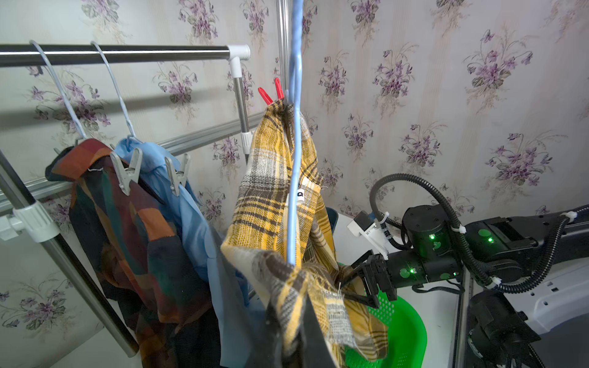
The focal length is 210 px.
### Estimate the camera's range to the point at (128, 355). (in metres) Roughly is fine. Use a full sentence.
Looking through the camera, the point at (128, 355) is about 0.43 m away.

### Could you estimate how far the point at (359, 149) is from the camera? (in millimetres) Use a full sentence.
The distance between the lens and the point at (359, 149) is 809 mm.

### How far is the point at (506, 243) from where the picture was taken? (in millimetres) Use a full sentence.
Relative to the camera, the point at (506, 243) sits at a depth of 292 mm.

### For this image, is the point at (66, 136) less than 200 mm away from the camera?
no

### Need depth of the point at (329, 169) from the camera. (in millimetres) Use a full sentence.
The point at (329, 169) lies at roughly 936 mm from the camera.

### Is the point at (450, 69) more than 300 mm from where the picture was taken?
yes

